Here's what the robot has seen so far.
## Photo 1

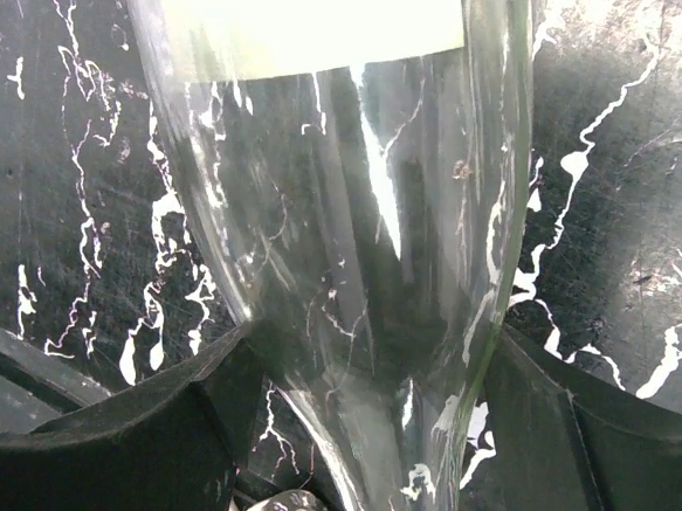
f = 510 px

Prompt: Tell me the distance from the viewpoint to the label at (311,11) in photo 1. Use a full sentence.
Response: The distance from the camera to the label at (311,11) in photo 1 is 9.4 centimetres.

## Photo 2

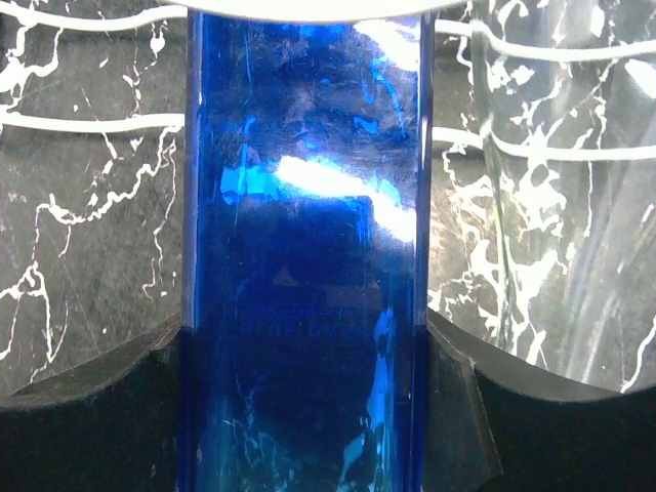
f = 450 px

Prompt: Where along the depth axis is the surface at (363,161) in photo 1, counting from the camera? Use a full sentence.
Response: Seen from the camera, the surface at (363,161) in photo 1 lies at a depth of 10.0 centimetres.

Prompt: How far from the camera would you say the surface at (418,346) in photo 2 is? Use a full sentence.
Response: From where the picture was taken, the surface at (418,346) in photo 2 is about 10.9 centimetres away.

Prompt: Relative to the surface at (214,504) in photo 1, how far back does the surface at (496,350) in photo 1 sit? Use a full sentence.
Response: Behind the surface at (214,504) in photo 1, at a greater camera distance, sits the surface at (496,350) in photo 1, by 2.4 centimetres.

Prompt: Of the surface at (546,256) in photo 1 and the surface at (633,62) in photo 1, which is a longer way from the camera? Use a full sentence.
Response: Out of the surface at (546,256) in photo 1 and the surface at (633,62) in photo 1, the one further from the camera is the surface at (546,256) in photo 1.

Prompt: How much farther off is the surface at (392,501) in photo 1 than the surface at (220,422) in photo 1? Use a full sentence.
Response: Along the optical axis, the surface at (392,501) in photo 1 is offset behind the surface at (220,422) in photo 1 by 2.5 centimetres.

